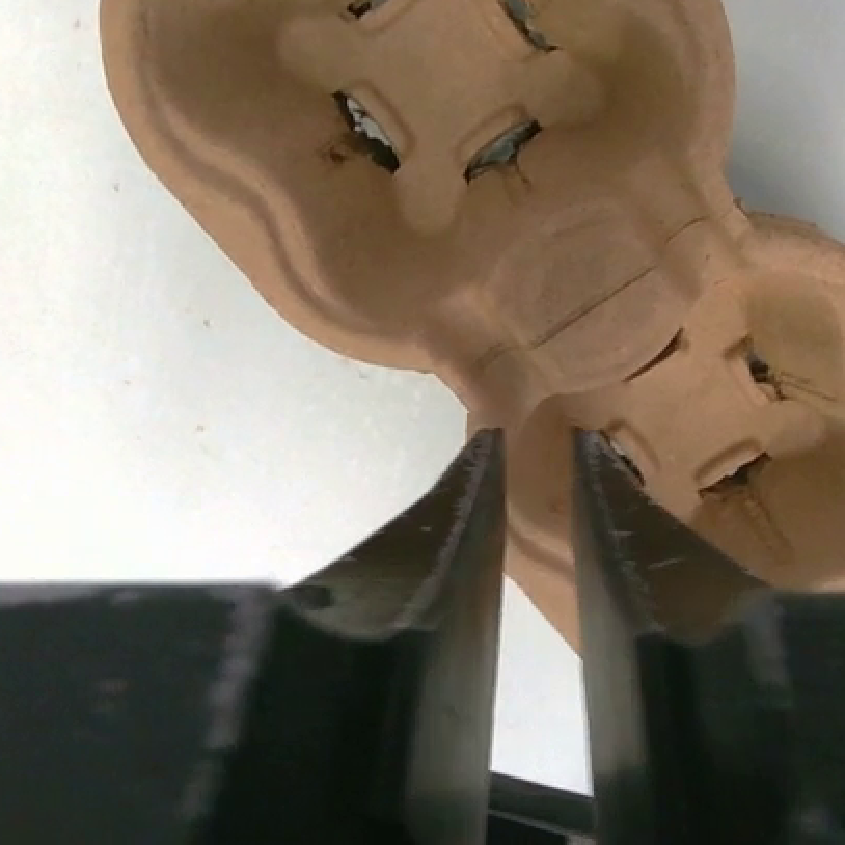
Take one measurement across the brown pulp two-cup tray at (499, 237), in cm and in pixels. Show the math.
Physical span ~ 9.3 cm
Opposite edges: (334, 347), (732, 111)
Apparent span = sqrt((732 - 334)**2 + (347 - 111)**2) = 463 px
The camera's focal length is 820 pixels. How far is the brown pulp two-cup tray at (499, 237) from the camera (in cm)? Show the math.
Depth = focal length * physical span / apparent span = 820 * 9.3 / 463 = 16.5 cm
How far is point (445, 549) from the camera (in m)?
0.089
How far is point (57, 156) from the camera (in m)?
0.211
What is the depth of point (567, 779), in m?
0.286
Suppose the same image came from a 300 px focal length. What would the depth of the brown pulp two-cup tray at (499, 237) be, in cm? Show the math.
Depth = focal length * physical span / apparent span = 300 * 9.3 / 463 = 6.0 cm
